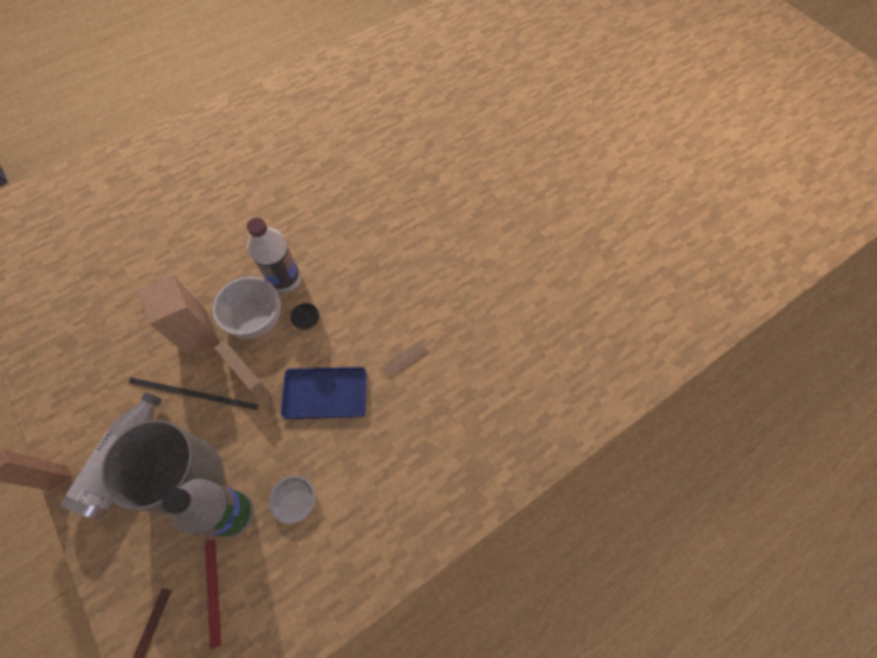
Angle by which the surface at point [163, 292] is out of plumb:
90 deg
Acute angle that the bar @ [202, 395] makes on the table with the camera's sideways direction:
12 deg
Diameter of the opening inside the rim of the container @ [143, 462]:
11.8 cm
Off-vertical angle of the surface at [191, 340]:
0 deg
